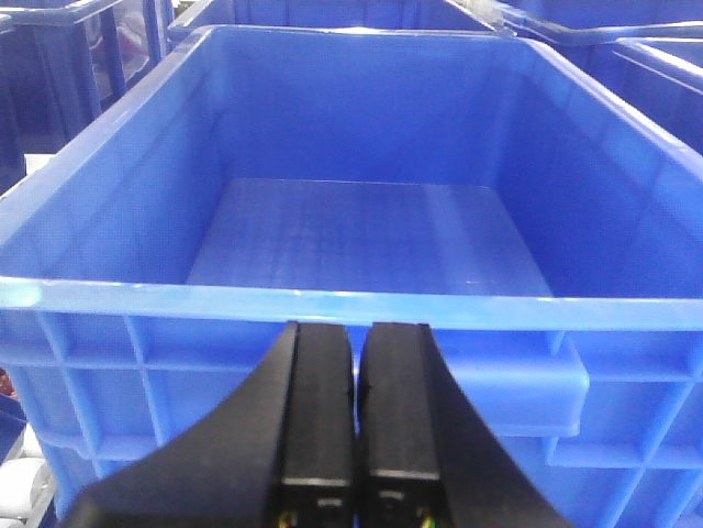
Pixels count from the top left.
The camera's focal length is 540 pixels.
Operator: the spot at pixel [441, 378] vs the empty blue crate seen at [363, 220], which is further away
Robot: The empty blue crate seen at [363, 220].
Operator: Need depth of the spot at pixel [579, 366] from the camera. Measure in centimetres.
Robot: 17.9 cm.
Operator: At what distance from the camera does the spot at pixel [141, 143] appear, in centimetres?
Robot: 32.6 cm.
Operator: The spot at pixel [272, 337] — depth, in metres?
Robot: 0.184 m.
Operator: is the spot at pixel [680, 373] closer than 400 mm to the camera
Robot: Yes.
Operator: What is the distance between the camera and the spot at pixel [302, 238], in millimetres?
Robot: 498 mm.
